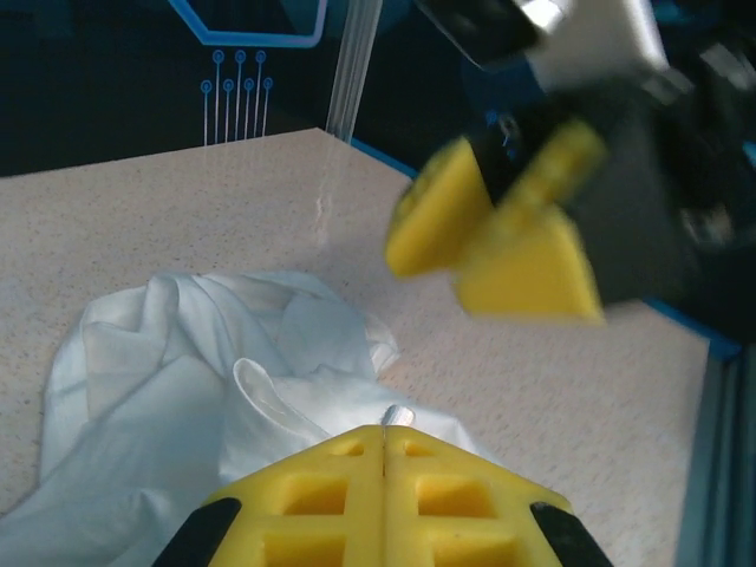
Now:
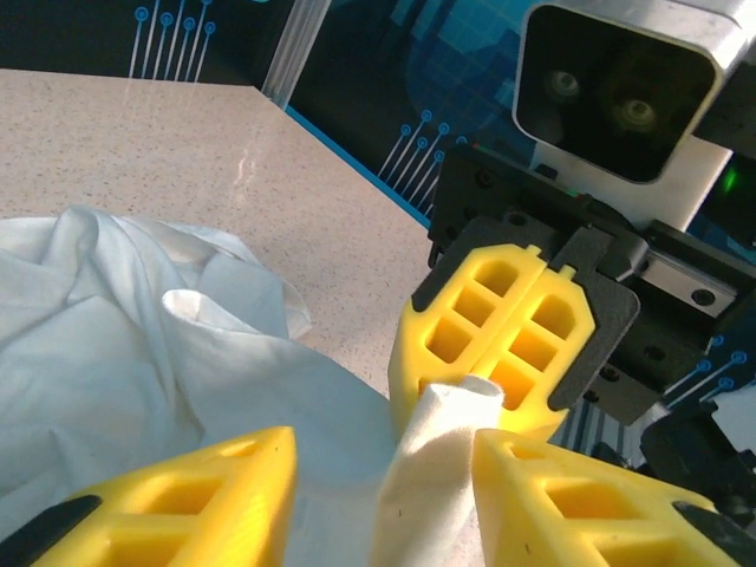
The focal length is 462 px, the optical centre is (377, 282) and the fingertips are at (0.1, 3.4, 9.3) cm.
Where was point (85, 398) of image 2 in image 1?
[180, 456]
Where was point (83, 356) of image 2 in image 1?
[176, 414]
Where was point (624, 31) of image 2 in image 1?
out of view
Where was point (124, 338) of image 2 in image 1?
[212, 392]
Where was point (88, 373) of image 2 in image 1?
[180, 431]
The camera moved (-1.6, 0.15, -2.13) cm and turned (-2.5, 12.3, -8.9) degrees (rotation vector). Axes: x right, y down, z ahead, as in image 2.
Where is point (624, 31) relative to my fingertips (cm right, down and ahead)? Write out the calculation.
In image 1: out of view, so can't triangulate
Depth by eye ≈ 9.8 cm
Right of the camera = (x − centre x) × depth / focal length = (624 − 377) × 9.8 / 462 = 5.2 cm
Down from the camera = (y − centre y) × depth / focal length = (31 − 282) × 9.8 / 462 = -5.3 cm
Offset = (right, down, depth) − fingertips = (5.2, -5.3, 9.8) − (0.1, 3.4, 9.3) = (5.1, -8.7, 0.5) cm
Between the fingers? no
